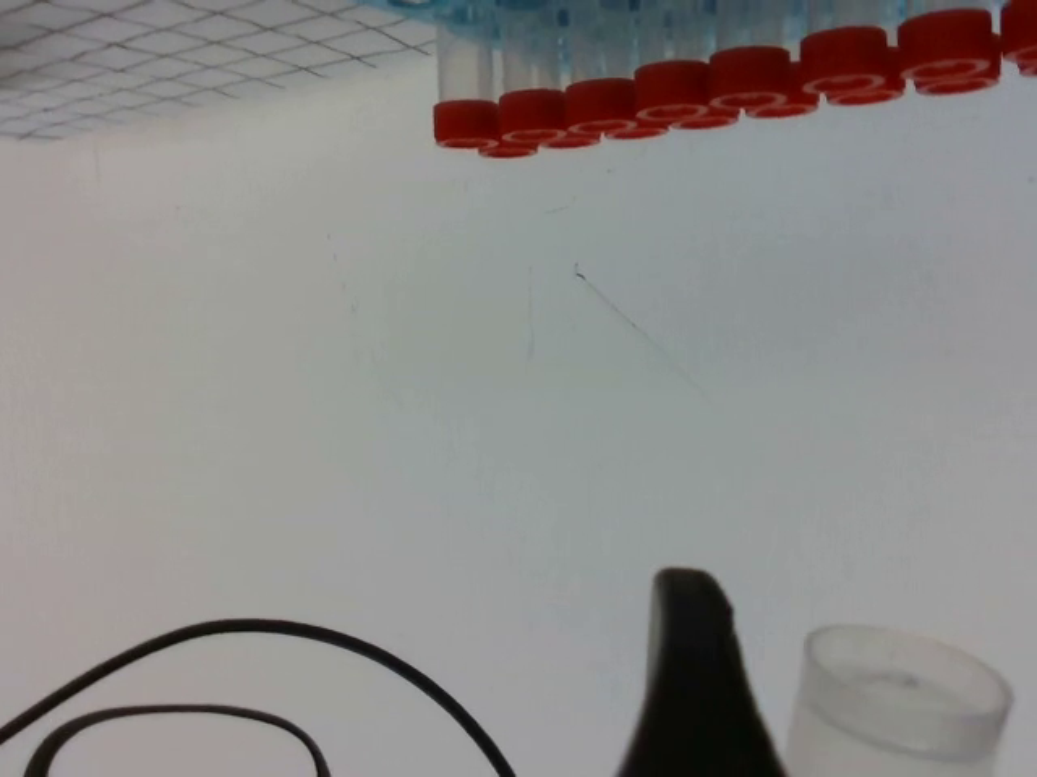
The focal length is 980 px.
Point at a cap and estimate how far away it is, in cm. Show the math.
Location: (462, 122)
Endpoints: (435, 124), (498, 124)
Apparent size = 498 - 435 = 63 px
Physical size ≈ 2.9 cm
Depth = focal length * physical size / apparent size = 980 * 2.9 / 63 = 45.1 cm
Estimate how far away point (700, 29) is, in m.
0.373
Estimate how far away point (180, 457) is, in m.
0.902
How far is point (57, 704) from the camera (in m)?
1.040
